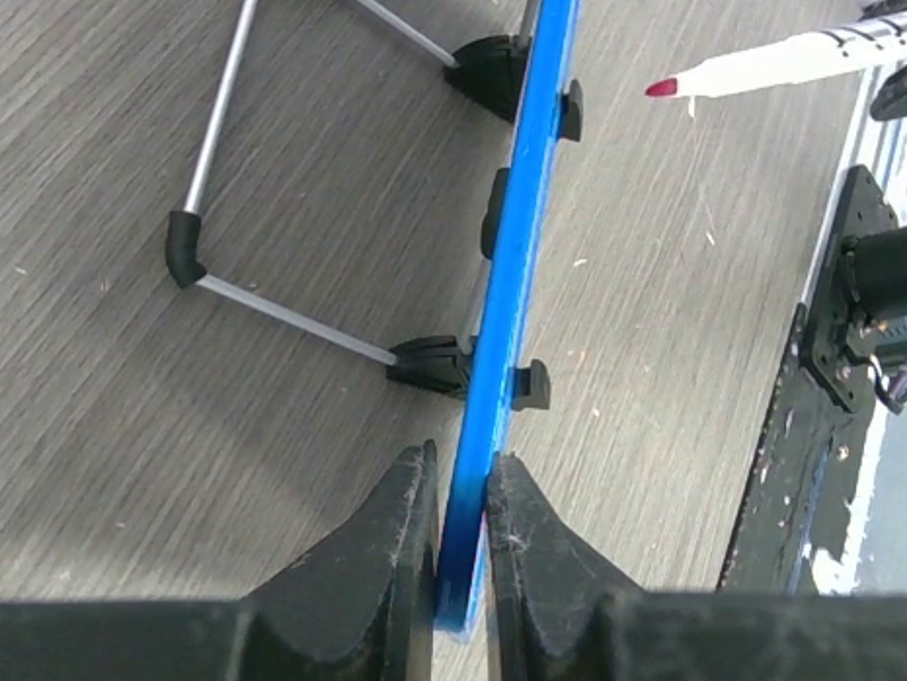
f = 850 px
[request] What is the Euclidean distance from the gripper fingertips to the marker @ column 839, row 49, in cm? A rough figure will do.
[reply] 13 centimeters
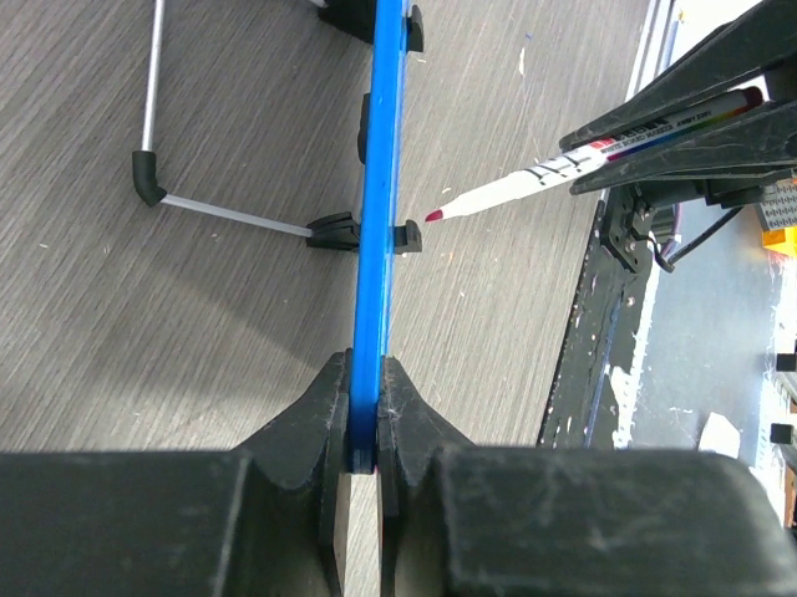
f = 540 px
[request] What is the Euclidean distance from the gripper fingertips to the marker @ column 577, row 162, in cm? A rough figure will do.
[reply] 12 centimeters
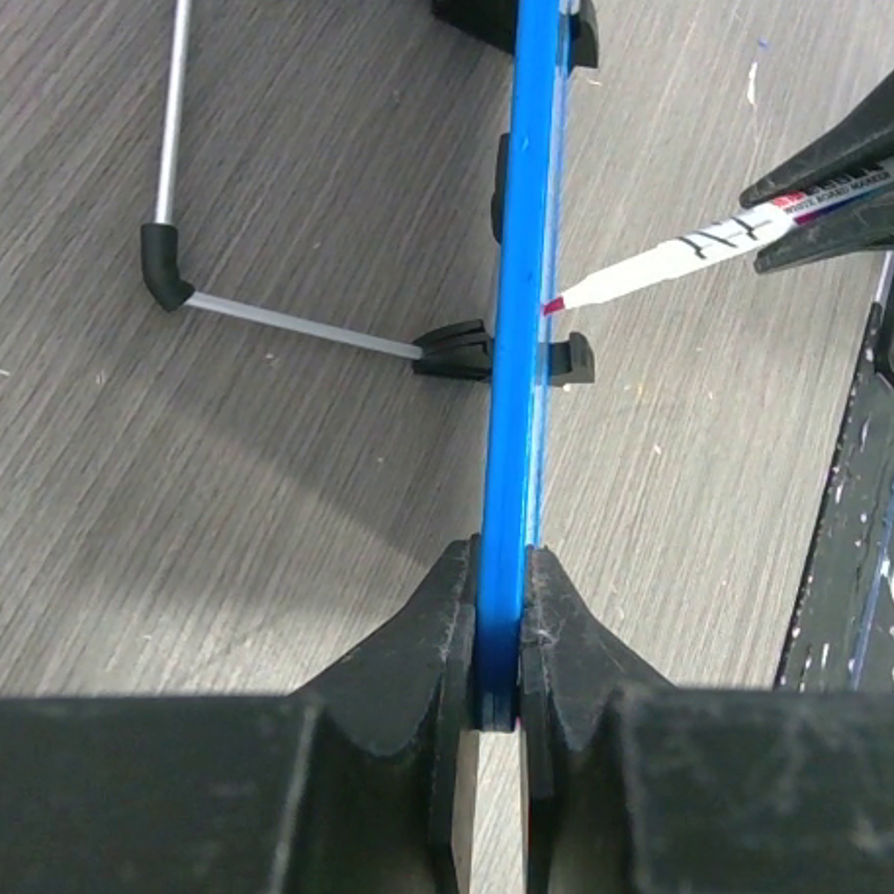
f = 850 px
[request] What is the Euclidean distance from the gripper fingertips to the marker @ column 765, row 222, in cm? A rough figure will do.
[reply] 13 centimeters
